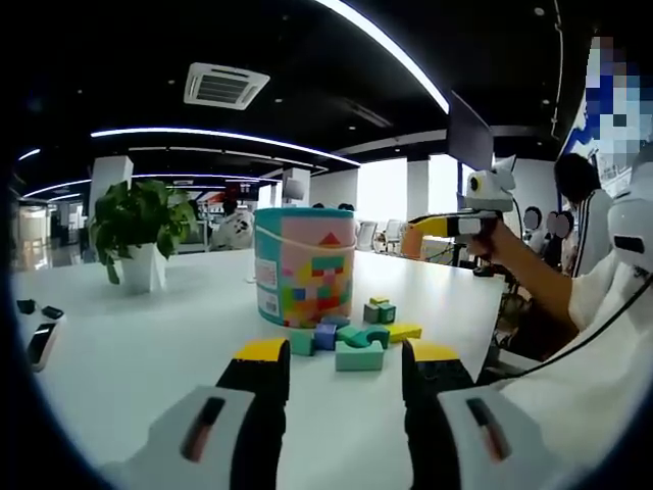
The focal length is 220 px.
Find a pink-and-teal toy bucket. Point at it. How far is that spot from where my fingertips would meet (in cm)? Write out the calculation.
Where the fingertips would meet: pixel (336, 331), depth ≈ 12.4 cm
Pink-and-teal toy bucket: pixel (304, 245), depth ≈ 32.8 cm
Ahead = object depth − fingertip depth = 32.8 − 12.4 = 20.4 cm
Right of the fingertips ≈ -5.2 cm
Down from the fingertips ≈ -5.5 cm
Straight-line distance = √(ahead² + right² + down²) = √(20.4² + (-5.2)² + (-5.5)²) = 21.8 cm
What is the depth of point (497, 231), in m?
0.264
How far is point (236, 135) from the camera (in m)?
3.122
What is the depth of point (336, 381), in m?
0.223
